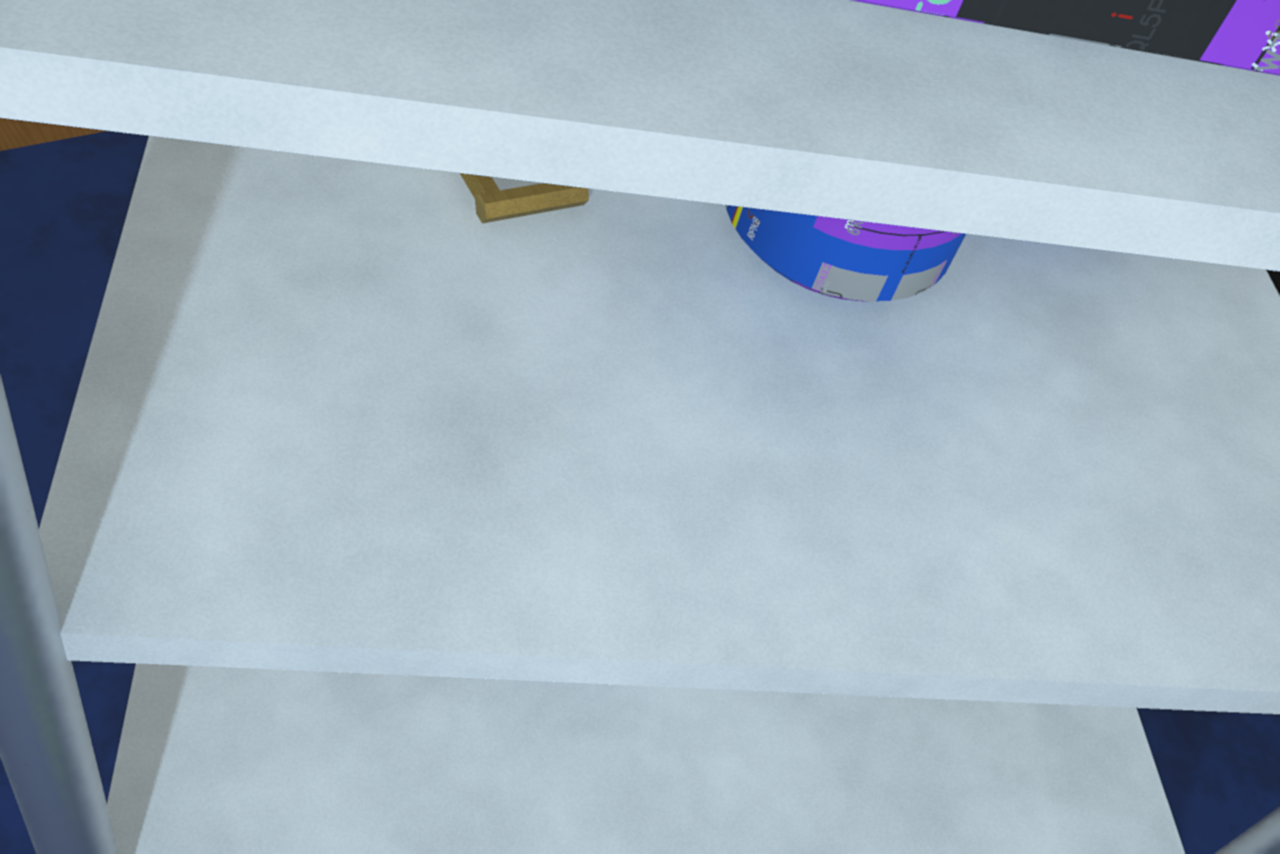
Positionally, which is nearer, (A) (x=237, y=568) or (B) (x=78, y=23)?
(B) (x=78, y=23)

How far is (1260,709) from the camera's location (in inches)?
13.41

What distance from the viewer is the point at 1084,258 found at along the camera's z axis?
0.433 metres

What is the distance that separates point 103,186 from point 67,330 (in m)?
0.120

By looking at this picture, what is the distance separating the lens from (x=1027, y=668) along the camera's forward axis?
1.056 feet

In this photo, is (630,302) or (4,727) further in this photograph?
(630,302)

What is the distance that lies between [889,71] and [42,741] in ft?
0.762

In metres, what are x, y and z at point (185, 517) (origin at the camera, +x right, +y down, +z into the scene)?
(-0.105, 0.021, 0.300)

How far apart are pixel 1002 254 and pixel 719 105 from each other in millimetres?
257

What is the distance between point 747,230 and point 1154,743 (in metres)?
0.444

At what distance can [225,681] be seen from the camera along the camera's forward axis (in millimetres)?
434

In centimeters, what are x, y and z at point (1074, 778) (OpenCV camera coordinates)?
(15.9, 12.9, 47.8)

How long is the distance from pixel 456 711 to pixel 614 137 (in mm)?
300

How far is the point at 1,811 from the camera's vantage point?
1.795 feet

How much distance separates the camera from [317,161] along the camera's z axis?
15.22 inches

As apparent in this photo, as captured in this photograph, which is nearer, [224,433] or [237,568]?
[237,568]

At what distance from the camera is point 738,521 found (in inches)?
13.09

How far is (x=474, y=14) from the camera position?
0.194m

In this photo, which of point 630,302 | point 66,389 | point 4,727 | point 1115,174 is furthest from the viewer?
point 66,389

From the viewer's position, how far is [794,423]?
0.358 m

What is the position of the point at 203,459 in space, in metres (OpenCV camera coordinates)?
(-0.104, 0.008, 0.311)

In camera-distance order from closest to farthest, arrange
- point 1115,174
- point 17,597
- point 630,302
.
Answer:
1. point 1115,174
2. point 17,597
3. point 630,302

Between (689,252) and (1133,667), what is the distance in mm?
171
